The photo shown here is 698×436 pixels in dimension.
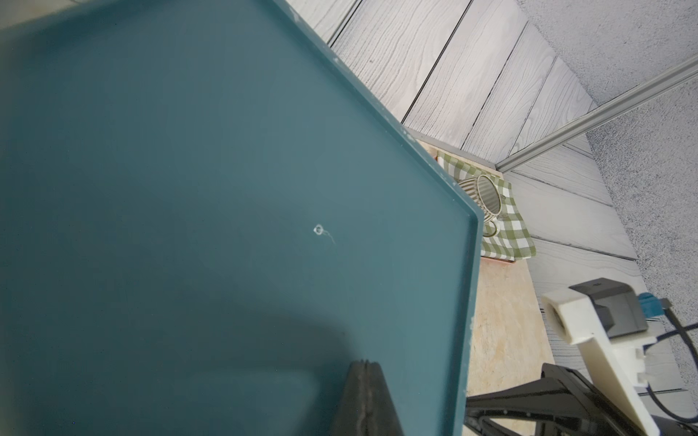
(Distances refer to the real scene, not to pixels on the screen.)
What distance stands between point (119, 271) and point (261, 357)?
0.049m

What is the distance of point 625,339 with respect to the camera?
15.3 cm

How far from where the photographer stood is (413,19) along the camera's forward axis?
1.358 ft

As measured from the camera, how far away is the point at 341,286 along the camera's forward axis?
0.108m

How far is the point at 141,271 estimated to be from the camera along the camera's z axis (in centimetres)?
7.3

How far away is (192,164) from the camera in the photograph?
8.8 centimetres

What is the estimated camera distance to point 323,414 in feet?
0.293

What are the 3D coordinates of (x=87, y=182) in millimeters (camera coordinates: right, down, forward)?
(-78, -11, 72)

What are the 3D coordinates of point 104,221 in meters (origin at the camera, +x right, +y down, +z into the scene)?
(-0.073, 0.000, 0.071)

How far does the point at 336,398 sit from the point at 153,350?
0.063 meters

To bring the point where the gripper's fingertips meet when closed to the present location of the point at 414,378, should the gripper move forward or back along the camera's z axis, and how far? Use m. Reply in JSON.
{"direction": "forward", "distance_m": 0.020}

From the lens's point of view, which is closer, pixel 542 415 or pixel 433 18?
pixel 542 415

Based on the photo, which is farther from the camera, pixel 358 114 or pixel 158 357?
pixel 358 114

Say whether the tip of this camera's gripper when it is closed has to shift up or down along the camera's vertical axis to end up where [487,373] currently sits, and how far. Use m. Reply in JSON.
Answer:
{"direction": "down", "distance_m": 0.226}

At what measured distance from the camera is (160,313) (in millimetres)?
73

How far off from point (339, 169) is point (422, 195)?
61mm

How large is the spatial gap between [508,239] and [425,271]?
64.6 centimetres

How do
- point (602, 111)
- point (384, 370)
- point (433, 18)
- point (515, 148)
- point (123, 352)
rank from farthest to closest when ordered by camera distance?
1. point (515, 148)
2. point (602, 111)
3. point (433, 18)
4. point (384, 370)
5. point (123, 352)

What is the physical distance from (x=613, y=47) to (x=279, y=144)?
0.728m

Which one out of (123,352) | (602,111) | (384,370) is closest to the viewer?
(123,352)

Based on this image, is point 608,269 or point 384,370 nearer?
point 384,370

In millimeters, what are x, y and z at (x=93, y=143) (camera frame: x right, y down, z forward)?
(-79, -23, 74)

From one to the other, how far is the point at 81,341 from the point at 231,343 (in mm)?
36

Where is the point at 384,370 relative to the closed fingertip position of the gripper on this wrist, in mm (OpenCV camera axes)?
(14, 11, 12)

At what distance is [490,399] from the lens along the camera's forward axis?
0.191 meters

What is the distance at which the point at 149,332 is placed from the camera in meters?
0.071

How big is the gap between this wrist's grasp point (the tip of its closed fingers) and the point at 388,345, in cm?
2.4
